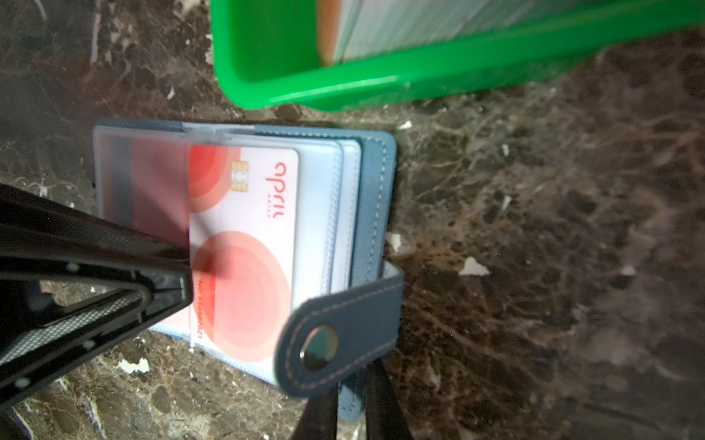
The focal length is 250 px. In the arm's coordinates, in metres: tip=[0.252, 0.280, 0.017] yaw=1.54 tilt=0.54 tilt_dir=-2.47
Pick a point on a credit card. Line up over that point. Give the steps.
Credit card: at (243, 213)
Going straight down, the gripper lands at: (355, 358)
Error right in the picture ≈ -0.046 m
Error up in the picture ≈ 0.055 m
Picture right, in the arm's axes = (cos(yaw), sin(yaw)) = (cos(1.54), sin(1.54)) = (0.031, 1.000)
Picture up, in the arm's axes = (-sin(yaw), cos(yaw)) = (-1.000, 0.031)
Move = error right × picture right + error up × picture up = -0.046 × (0.031, 1.000) + 0.055 × (-1.000, 0.031) = (-0.056, -0.044) m
Goal = tip + move = (0.252, 0.280) + (-0.056, -0.044) = (0.196, 0.236) m
Length of the move = √((-0.056)² + (-0.044)²) = 0.071 m
Already lined up (within 0.02 m)? 0.071 ≥ 0.02, so no
